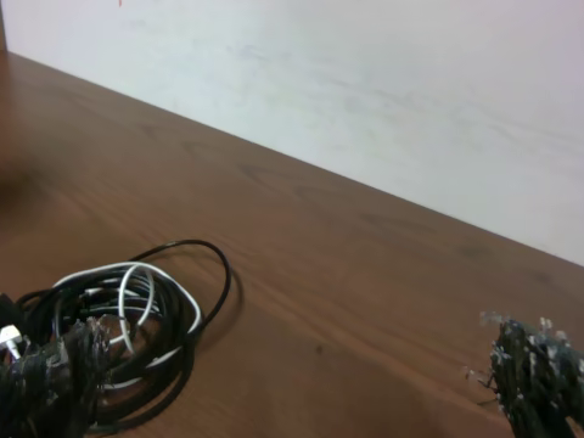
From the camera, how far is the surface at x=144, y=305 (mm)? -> That's 311 mm.
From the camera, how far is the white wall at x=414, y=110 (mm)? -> That's 561 mm.
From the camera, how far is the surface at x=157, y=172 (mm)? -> That's 529 mm.
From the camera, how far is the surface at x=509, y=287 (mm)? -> That's 462 mm.
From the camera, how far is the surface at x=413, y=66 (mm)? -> That's 540 mm.
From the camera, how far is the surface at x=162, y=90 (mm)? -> That's 738 mm.
